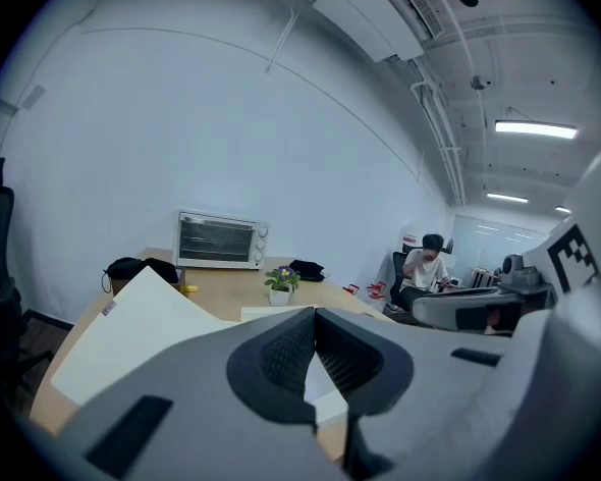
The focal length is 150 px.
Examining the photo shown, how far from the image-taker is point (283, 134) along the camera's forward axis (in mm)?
899

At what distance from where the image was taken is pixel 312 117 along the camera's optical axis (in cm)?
95.9

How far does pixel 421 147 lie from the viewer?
6.338ft

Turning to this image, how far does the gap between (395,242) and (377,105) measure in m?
1.821

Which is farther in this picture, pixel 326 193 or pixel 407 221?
pixel 407 221

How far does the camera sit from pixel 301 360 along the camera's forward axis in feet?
0.285

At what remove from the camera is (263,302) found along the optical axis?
0.544 meters

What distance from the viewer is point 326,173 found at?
3.770 ft

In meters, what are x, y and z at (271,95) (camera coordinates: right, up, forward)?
(-0.208, 0.955, 0.772)

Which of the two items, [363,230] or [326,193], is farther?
[363,230]

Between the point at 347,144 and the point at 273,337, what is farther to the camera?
the point at 347,144

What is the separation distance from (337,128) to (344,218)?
2.621 ft

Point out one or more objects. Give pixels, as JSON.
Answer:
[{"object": "folder", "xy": [126, 321]}]

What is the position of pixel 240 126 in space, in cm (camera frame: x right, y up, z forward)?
(-36.5, 67.2, 75.8)

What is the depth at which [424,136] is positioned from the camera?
1915 millimetres

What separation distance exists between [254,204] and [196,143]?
49.2 centimetres

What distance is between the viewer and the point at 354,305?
24.92 inches

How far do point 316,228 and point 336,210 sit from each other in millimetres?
261
